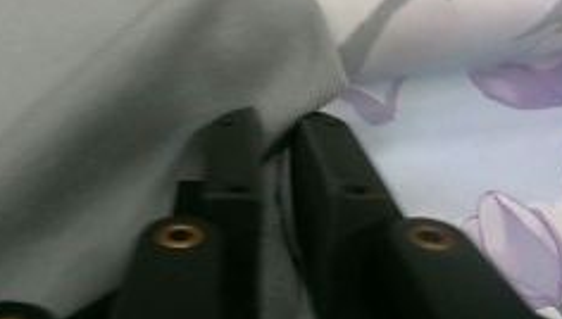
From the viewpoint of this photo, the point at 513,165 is 12.2cm away.
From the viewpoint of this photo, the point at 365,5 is 8.6cm away.
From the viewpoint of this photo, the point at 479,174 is 12.0cm away.
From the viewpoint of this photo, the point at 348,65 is 9.6cm away.
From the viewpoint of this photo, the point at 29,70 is 9.2cm away.
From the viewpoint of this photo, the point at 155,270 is 6.2cm away.
